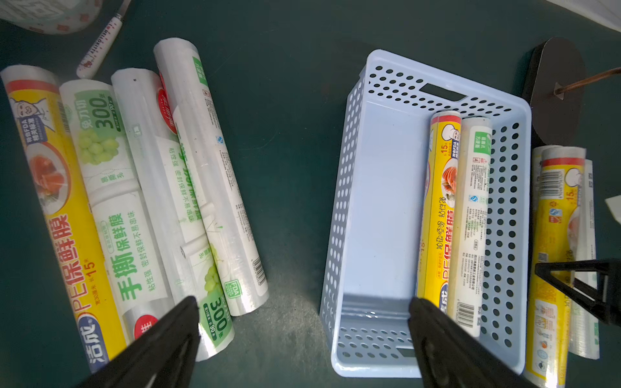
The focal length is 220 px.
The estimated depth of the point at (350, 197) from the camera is 23.5 cm.
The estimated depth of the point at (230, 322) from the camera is 24.8 cm.
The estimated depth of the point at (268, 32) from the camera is 31.3 cm.
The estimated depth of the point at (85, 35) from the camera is 26.2 cm.
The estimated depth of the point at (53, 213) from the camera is 21.2 cm.
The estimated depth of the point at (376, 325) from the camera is 30.5 cm.
